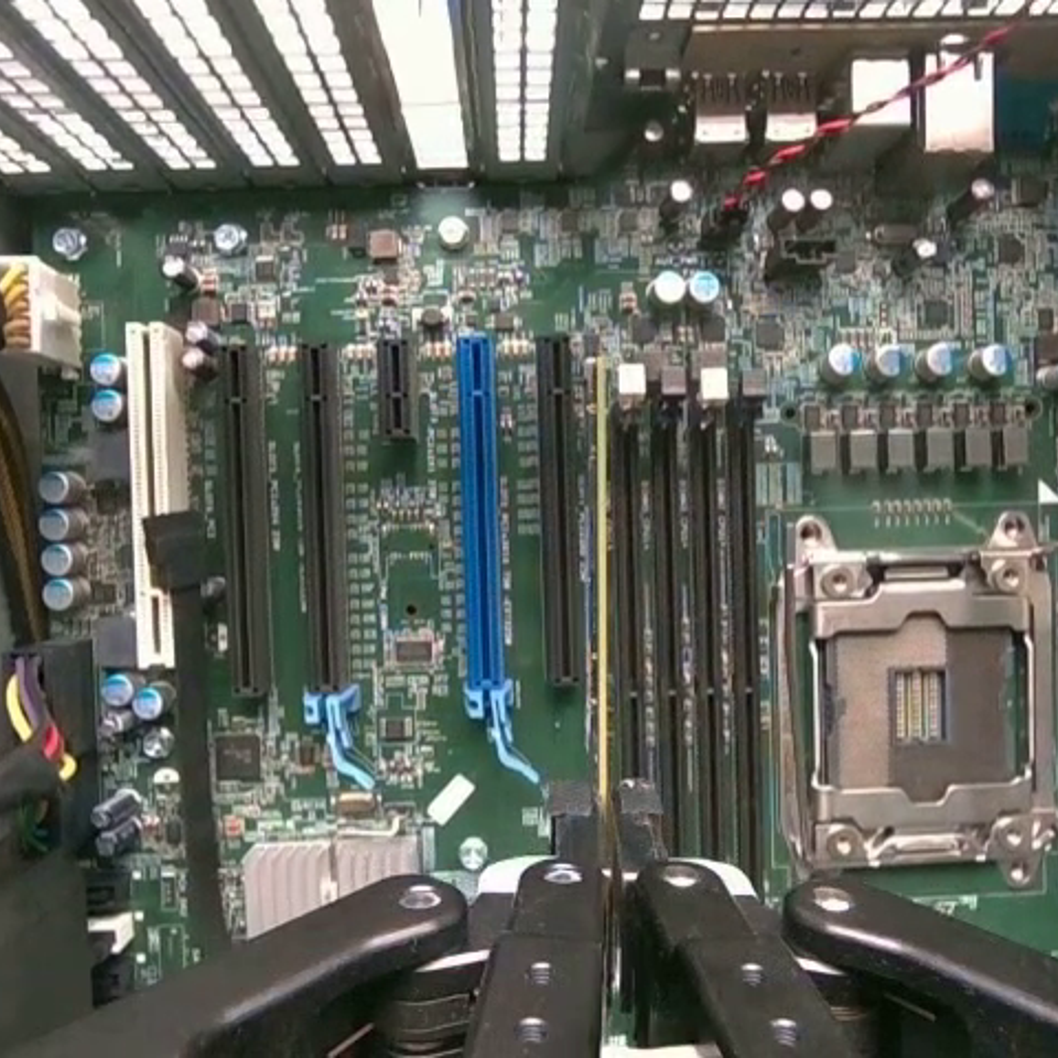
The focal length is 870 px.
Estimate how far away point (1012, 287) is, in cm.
23.6
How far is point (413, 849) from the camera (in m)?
0.228
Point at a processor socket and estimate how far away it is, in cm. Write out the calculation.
Position in the image: (913, 651)
Edges: (914, 550), (923, 863)
Size in pixels = √((923 − 914)² + (863 − 550)²) = 313 px
Real size ≈ 8.5 cm
Distance = focal length × real size ÷ size in pixels = 870 × 8.5 ÷ 313 = 23.6 cm
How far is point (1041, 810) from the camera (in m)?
0.236
